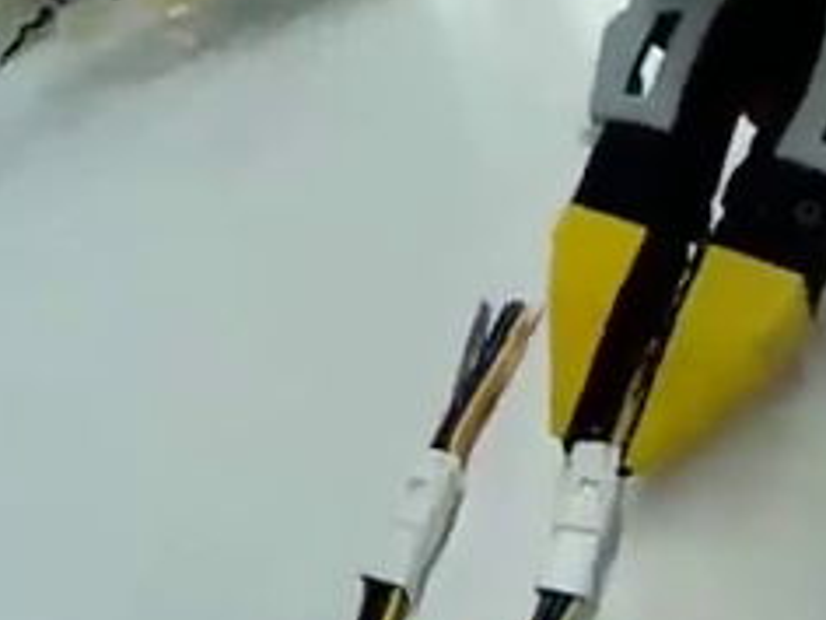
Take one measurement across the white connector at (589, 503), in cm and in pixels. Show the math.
Real span ≈ 3.0 cm
Edges: (576, 593), (599, 444)
Apparent span = sqrt((599 - 576)^2 + (593 - 444)^2) = 151 px
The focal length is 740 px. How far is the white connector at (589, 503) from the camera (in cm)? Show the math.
Depth = focal length * real span / apparent span = 740 * 3.0 / 151 = 14.7 cm
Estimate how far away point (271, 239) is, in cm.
26.8
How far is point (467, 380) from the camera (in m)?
0.184
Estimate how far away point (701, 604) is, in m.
0.131
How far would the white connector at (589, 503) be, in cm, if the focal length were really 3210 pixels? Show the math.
Depth = focal length * real span / apparent span = 3210 * 3.0 / 151 = 63.8 cm
